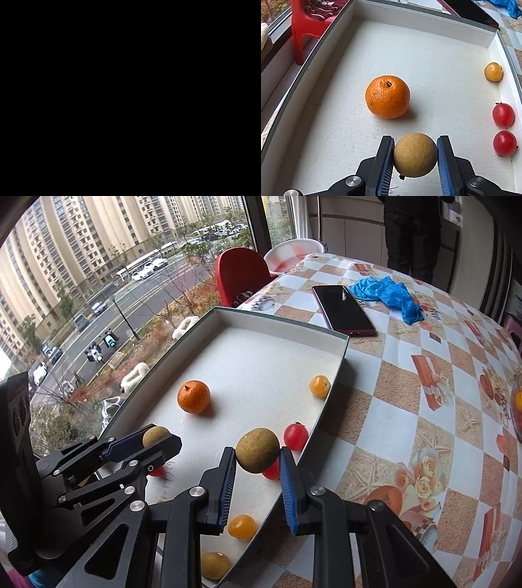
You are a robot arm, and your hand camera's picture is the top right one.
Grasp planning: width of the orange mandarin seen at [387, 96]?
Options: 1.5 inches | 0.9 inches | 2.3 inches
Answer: 1.5 inches
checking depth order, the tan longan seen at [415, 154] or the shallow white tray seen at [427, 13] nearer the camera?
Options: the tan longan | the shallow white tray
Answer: the tan longan
